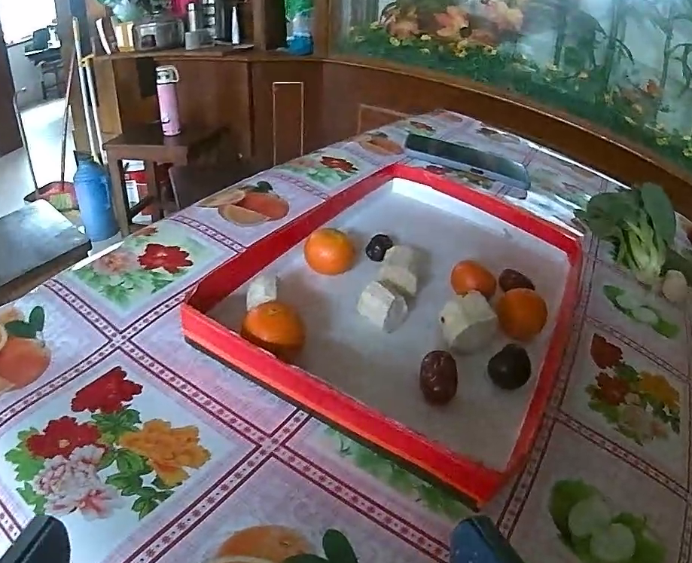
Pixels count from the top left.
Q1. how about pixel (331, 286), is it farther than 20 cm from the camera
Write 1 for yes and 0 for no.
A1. 1

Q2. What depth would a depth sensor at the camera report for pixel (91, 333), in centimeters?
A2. 25.9

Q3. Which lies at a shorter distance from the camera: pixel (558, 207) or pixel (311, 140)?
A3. pixel (558, 207)

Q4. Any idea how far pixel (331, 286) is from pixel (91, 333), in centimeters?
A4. 16.5

